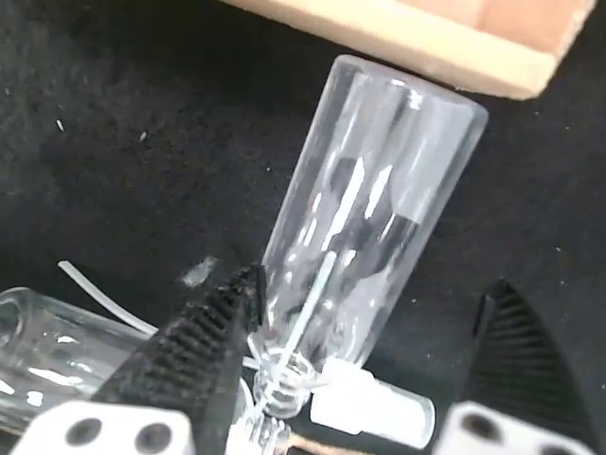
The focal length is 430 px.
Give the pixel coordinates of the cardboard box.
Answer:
[406,37]

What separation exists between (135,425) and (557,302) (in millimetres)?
143

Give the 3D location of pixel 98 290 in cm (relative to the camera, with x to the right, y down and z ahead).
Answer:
(-7.5, 2.6, 16.3)

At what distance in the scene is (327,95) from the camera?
130mm

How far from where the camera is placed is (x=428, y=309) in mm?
156

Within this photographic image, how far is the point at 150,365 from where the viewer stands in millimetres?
90

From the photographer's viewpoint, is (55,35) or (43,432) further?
(55,35)

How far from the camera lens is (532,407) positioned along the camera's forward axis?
0.079 meters

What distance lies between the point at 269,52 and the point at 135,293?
0.324ft

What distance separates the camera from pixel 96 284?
16.2 centimetres

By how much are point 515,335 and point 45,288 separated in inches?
6.28

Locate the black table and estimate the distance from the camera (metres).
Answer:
(114,142), 0.144 metres

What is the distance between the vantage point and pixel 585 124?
0.132 m

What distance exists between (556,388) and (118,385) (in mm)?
84

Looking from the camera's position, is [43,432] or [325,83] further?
[325,83]

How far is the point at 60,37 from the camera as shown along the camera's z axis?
0.133 m

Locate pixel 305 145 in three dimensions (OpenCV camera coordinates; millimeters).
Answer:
(3, -25, 138)

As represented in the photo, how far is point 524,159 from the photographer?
137 mm
